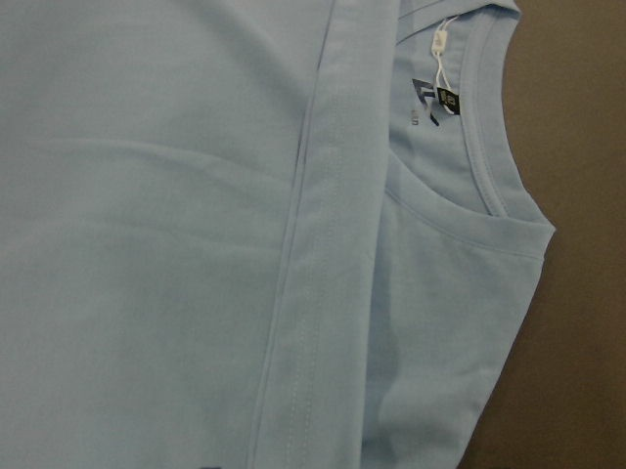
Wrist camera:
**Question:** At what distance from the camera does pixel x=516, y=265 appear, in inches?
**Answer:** 8.9 inches.

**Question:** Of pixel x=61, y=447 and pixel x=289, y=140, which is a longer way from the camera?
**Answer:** Pixel x=289, y=140.

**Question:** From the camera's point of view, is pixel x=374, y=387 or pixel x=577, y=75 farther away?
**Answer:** Pixel x=577, y=75.

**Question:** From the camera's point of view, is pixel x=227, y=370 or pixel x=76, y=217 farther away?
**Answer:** Pixel x=76, y=217.

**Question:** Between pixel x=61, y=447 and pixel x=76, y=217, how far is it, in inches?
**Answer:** 4.6 inches.

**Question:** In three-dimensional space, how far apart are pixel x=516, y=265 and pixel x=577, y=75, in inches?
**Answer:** 5.5 inches.

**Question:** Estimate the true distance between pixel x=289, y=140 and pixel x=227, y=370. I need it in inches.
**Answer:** 5.3 inches.

